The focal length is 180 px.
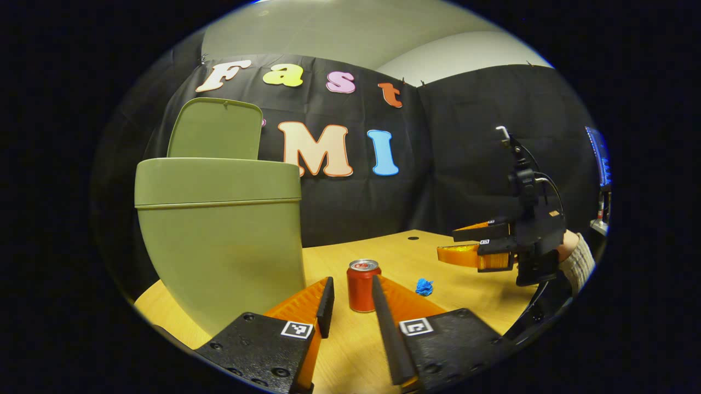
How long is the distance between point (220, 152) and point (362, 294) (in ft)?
1.221

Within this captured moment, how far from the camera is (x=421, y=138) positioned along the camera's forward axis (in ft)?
3.287

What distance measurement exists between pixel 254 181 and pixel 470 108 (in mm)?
1156

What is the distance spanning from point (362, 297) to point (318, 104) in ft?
2.930

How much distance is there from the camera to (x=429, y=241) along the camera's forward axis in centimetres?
72.4

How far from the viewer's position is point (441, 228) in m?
0.985

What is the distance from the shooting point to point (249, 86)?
0.581m

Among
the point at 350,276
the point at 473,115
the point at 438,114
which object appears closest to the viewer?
the point at 350,276

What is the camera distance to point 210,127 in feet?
0.712

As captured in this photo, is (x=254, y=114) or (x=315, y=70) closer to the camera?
(x=254, y=114)

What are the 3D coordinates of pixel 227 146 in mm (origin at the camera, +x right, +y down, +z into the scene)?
(-227, -116, 256)

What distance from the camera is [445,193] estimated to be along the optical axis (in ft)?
3.095

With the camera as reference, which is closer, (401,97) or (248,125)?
(248,125)

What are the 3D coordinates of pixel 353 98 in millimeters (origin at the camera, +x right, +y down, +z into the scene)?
(24, -650, 823)

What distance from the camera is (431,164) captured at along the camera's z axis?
103.2cm

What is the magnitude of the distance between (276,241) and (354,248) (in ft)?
1.949

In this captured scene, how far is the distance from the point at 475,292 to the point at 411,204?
73.8 cm

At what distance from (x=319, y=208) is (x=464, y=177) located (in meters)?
0.795

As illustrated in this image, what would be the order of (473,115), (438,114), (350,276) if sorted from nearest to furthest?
1. (350,276)
2. (473,115)
3. (438,114)

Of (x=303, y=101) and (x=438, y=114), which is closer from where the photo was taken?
(x=303, y=101)

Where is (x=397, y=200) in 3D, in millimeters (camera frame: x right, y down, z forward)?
(264, -5, 923)

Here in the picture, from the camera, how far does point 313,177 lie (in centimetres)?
73.7

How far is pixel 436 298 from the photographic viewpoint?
0.273 m
